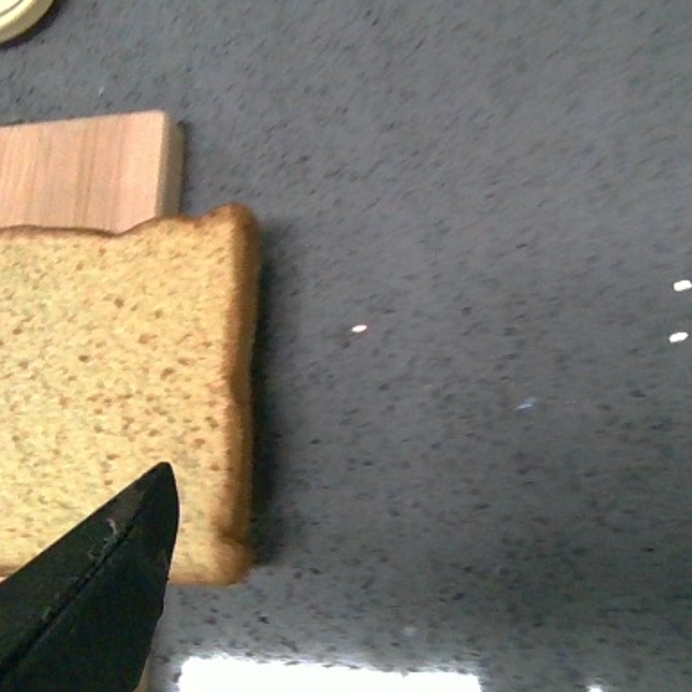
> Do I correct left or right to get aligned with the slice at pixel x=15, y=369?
left
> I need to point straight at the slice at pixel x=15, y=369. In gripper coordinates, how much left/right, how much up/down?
left by 0.134m, then down by 0.059m
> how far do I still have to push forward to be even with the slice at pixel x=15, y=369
0.116m
